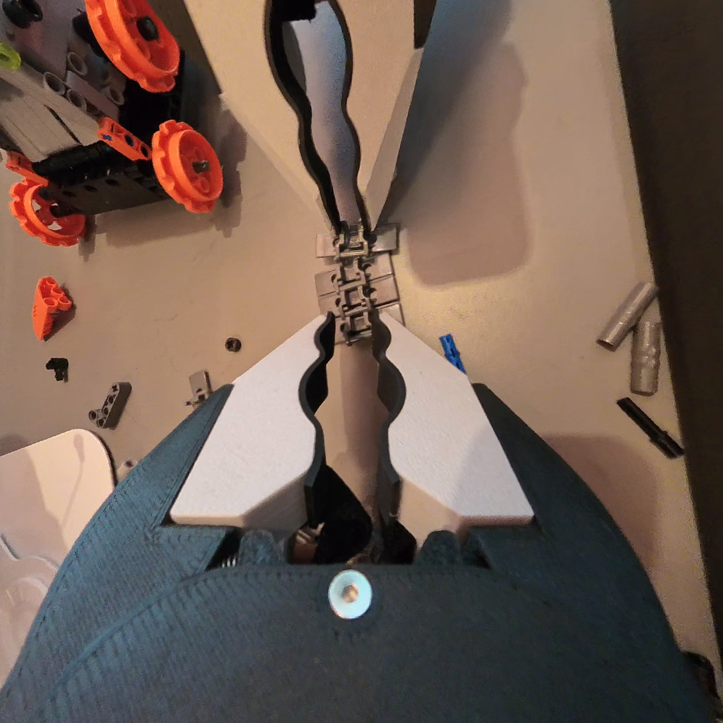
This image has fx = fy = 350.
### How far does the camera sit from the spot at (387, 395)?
10.9 centimetres

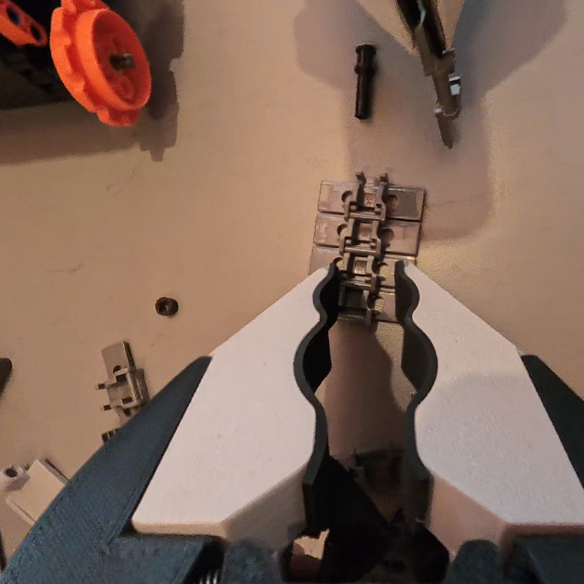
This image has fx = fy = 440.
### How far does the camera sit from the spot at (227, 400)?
8.6 centimetres

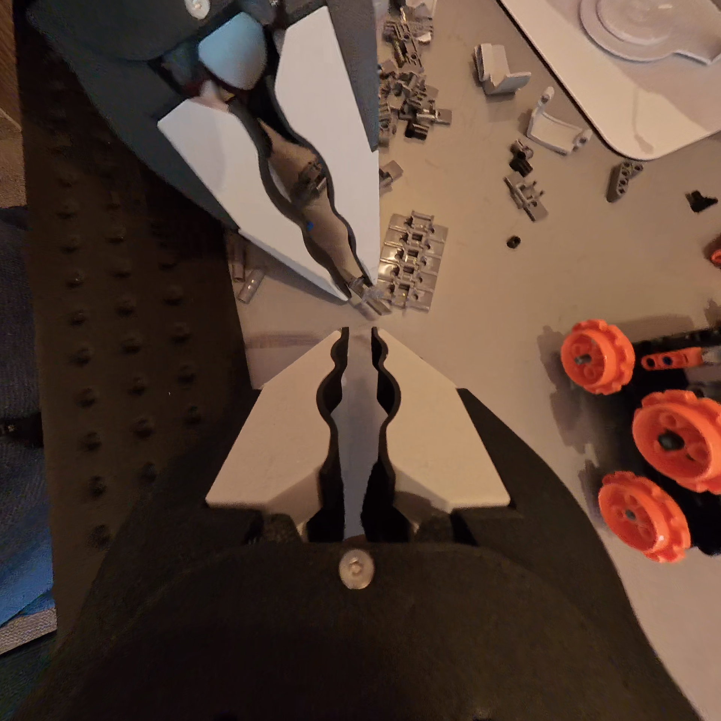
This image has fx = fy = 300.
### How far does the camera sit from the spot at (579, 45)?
23.6 centimetres

